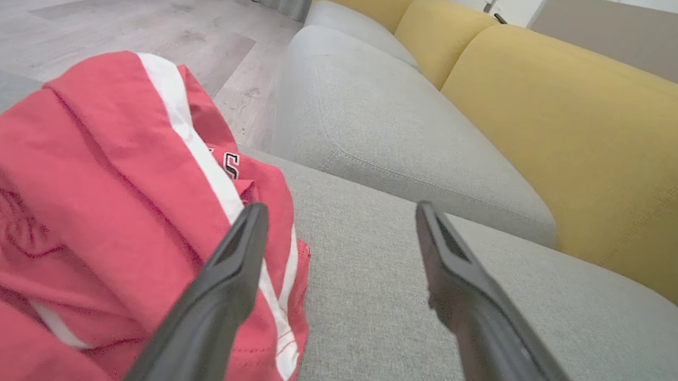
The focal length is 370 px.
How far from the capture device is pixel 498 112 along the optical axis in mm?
1165

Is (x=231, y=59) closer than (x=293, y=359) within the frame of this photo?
No

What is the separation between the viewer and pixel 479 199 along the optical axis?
26.64 inches

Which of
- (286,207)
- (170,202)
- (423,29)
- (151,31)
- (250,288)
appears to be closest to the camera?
(250,288)

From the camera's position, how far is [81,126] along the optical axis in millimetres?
170

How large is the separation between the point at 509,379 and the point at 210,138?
224 millimetres

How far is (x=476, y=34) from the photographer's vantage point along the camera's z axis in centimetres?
155.0

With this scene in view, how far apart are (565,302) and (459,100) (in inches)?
46.41

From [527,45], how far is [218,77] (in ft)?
3.751

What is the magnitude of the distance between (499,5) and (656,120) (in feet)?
5.249

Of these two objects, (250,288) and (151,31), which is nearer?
(250,288)

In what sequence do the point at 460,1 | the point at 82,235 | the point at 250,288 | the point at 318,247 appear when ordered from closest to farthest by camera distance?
the point at 250,288
the point at 82,235
the point at 318,247
the point at 460,1

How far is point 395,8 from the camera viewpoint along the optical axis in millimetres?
2545

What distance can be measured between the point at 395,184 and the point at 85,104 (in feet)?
1.637

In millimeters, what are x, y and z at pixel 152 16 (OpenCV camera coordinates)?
(-907, -850, 1766)

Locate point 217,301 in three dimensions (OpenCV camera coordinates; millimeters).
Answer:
(-23, 22, 72)

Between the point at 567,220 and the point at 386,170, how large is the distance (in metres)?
0.462

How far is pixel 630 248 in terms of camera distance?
693mm

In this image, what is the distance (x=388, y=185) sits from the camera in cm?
61.9

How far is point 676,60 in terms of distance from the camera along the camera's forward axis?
3.262 feet

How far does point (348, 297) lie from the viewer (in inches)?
10.30

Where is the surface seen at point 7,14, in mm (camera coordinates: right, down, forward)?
(-1112, -593, 1182)
